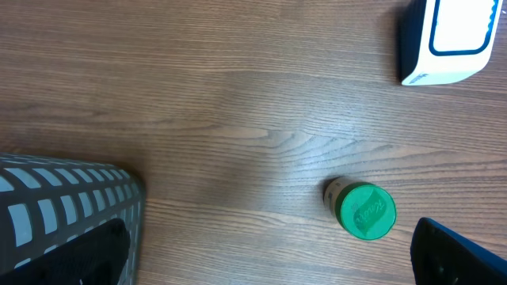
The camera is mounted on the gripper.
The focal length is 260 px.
How much reach is still needed along the approach axis to get level with the green-capped bottle? 16.7 centimeters
How far must the arm move sideways so the gripper is aligned with the white barcode scanner? Right by 23.5 centimeters
Is the white barcode scanner higher or lower than the gripper's aim point in the wrist camera, and by what distance? Up by 6.2 centimeters
